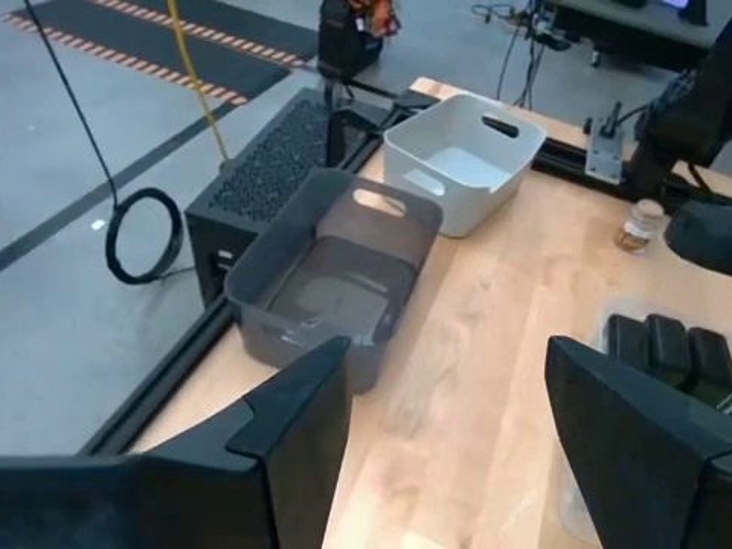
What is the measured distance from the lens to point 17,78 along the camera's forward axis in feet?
7.712

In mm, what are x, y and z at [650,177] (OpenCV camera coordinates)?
(391, -133, 649)

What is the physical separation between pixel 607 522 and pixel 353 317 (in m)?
0.404

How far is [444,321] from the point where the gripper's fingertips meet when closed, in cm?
38.5

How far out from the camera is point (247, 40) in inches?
115.52

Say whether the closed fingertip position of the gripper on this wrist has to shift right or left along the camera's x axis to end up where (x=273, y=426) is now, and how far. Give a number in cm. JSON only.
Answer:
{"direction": "left", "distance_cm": 3.1}

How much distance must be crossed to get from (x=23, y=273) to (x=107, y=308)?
0.305 m

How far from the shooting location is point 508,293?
1.723 ft

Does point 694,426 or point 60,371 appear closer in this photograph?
point 694,426

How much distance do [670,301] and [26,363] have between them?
1496mm

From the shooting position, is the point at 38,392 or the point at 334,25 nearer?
the point at 38,392

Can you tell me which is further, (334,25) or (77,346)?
(334,25)

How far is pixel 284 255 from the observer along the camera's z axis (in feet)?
1.595

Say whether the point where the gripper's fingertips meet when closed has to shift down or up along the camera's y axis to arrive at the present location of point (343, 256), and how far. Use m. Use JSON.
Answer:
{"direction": "up", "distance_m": 0.039}

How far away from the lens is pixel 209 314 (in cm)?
44.2

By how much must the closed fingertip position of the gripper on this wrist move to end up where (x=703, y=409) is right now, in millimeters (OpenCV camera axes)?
(30, -1, -41)

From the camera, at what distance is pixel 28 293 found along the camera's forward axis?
4.972ft

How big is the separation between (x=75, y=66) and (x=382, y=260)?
260.2cm

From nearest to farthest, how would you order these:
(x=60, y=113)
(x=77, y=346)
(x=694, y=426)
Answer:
1. (x=694, y=426)
2. (x=77, y=346)
3. (x=60, y=113)

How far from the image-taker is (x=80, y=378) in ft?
4.376

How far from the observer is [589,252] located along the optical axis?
589 millimetres

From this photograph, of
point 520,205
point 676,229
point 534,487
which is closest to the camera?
point 676,229

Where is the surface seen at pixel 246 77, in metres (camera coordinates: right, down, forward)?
(-0.616, -1.025, 2.621)

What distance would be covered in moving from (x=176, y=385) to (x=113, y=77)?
2.527 meters

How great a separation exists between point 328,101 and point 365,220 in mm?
912

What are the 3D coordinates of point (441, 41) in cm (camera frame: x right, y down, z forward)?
(49.1, -150.2, 316.7)

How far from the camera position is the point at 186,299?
5.071 feet
